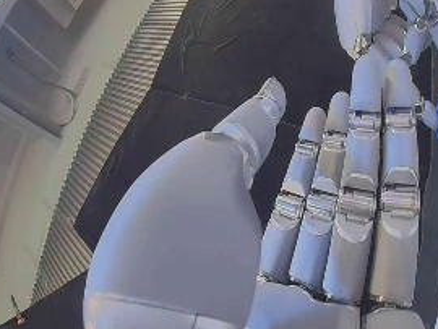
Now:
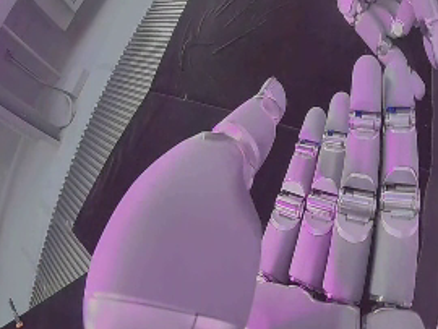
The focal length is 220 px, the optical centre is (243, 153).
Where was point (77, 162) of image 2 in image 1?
[78, 159]
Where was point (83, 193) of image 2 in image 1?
[85, 190]
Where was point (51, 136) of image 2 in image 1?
[52, 134]
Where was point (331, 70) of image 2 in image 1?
[331, 69]
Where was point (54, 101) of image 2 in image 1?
[55, 99]
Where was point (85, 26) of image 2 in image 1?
[86, 24]
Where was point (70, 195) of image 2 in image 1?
[72, 192]
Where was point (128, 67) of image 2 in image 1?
[129, 64]
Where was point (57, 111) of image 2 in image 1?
[59, 108]
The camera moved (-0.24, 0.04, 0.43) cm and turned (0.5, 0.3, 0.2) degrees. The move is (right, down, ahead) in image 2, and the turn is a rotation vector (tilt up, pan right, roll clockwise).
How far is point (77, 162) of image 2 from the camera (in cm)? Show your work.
Match in image 1: (78, 159)
Lens distortion: too large to triangulate
Depth ≈ 135.4 cm
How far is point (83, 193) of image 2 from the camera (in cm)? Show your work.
Match in image 1: (85, 190)
Lens distortion: too large to triangulate
Depth ≈ 123.1 cm
